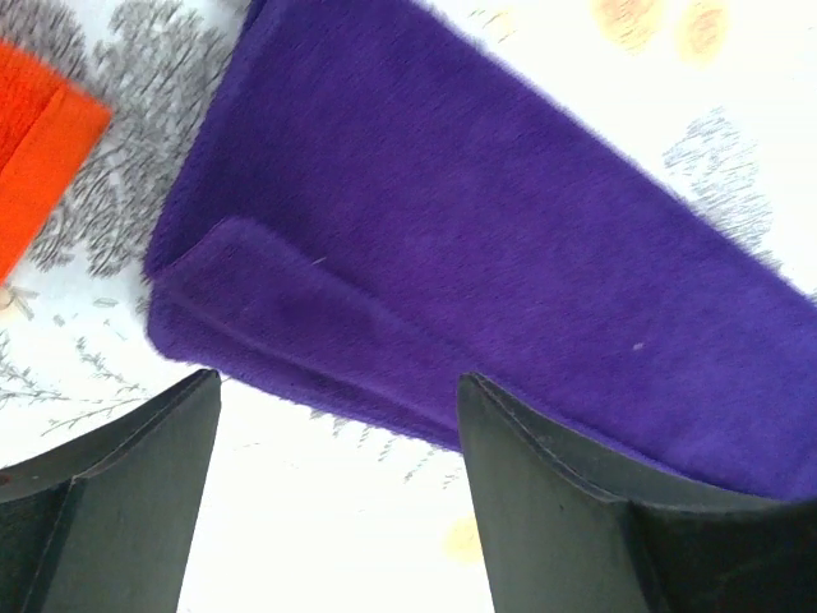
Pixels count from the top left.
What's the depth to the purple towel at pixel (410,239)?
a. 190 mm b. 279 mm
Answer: a
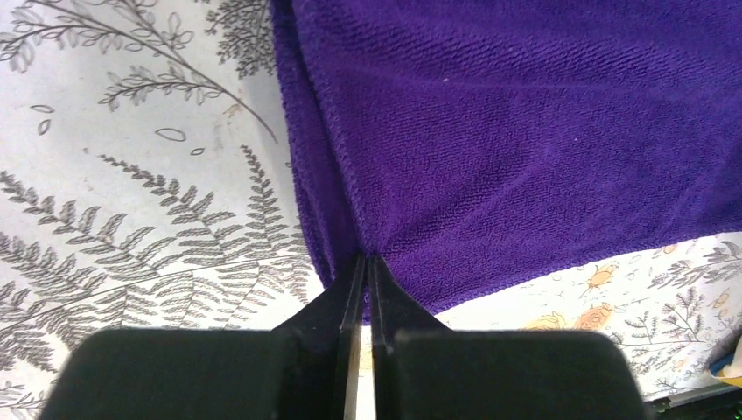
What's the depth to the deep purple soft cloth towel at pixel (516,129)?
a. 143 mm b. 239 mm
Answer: a
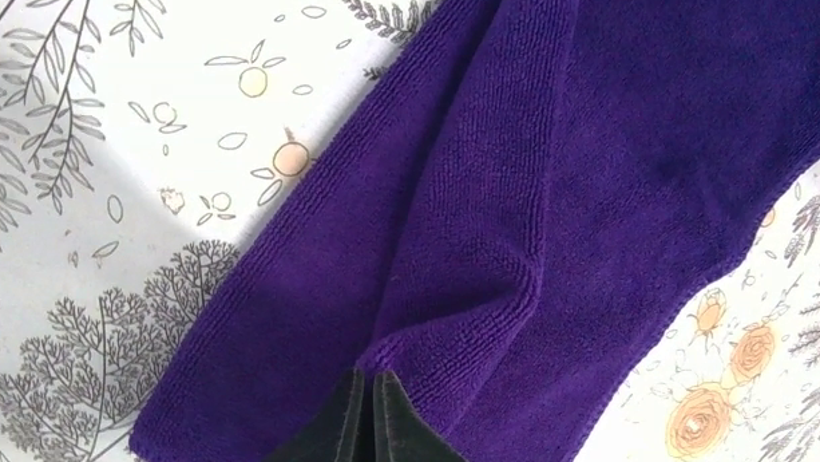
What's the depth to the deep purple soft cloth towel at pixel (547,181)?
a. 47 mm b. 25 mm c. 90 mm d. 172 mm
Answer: d
